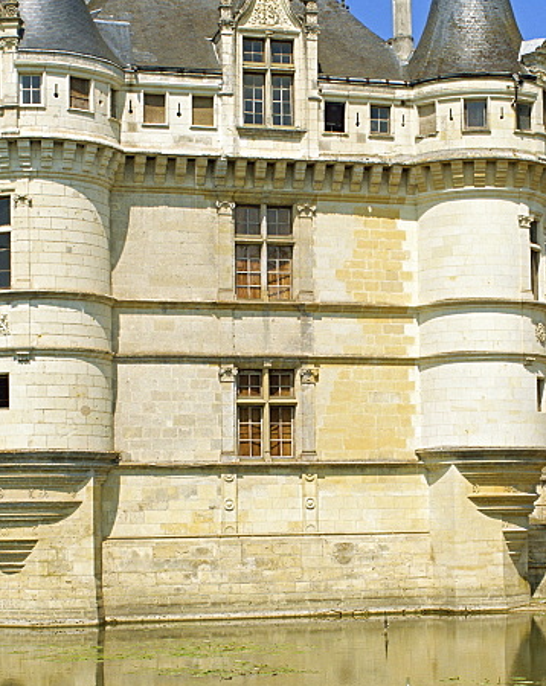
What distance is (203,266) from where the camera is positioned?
1113 inches

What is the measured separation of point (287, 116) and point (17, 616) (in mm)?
10350

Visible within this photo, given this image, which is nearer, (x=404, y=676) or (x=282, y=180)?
(x=404, y=676)

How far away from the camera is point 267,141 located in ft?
93.1

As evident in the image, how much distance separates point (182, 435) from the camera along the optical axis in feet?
91.5

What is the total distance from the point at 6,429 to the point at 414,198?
9.04m

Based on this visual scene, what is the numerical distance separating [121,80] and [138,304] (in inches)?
161

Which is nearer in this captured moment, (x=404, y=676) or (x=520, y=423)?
(x=404, y=676)

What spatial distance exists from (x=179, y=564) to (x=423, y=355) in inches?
240

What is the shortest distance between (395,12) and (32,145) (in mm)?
10422

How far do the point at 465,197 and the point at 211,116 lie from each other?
5088mm

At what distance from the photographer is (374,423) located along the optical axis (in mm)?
28961

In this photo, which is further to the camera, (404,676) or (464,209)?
(464,209)

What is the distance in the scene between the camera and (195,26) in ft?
96.4

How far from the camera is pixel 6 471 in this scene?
26.3m

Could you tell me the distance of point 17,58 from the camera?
26.2m

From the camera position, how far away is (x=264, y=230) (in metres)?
28.7

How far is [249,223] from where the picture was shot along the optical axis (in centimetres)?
2874

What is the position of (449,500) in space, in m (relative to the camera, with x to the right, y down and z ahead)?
(3.34, 2.99, 28.83)

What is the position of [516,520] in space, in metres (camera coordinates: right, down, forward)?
(4.64, 3.38, 28.99)

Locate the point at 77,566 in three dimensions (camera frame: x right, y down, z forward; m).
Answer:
(-3.40, 3.87, 26.72)
